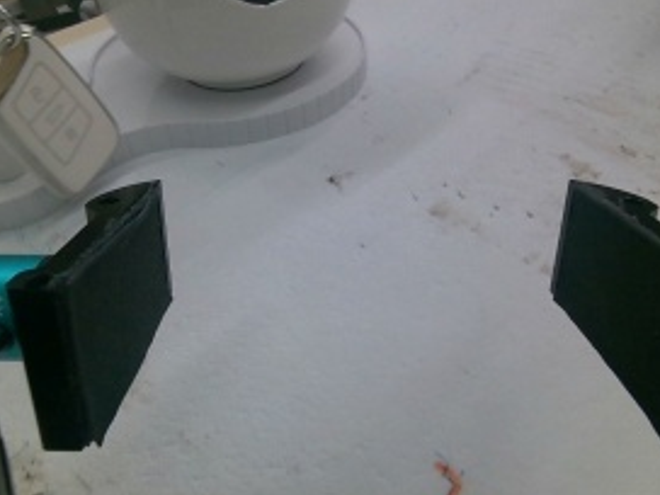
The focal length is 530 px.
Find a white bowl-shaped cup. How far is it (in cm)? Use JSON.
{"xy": [224, 42], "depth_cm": 24.9}
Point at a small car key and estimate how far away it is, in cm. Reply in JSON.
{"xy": [71, 154], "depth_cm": 22.6}
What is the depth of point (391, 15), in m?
0.400
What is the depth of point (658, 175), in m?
0.248
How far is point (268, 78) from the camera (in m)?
0.285
